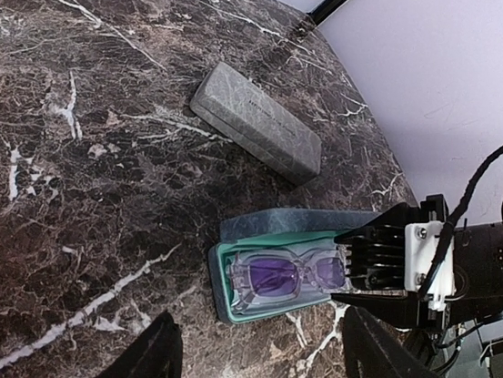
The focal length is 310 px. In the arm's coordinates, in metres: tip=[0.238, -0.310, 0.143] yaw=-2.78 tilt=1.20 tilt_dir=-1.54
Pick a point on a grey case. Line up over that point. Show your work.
Grey case: at (226, 100)
Where the gripper would land: (134, 339)
Error right in the image ≈ 0.035 m
Error up in the image ≈ 0.218 m
Image right, in the arm's axes = (cos(yaw), sin(yaw)) = (cos(-2.78), sin(-2.78)) = (-0.935, -0.354)
Image up, in the arm's axes = (-sin(yaw), cos(yaw)) = (0.354, -0.935)
Move = error right * image right + error up * image up = 0.035 * (-0.935, -0.354) + 0.218 * (0.354, -0.935) = (0.044, -0.216) m
New position = tip + move = (0.238, -0.310) + (0.044, -0.216) = (0.282, -0.526) m
Length of the move = sqrt(0.044^2 + (-0.216)^2) = 0.220 m
Lined up already (within 0.02 m)? 0.220 >= 0.02, so no
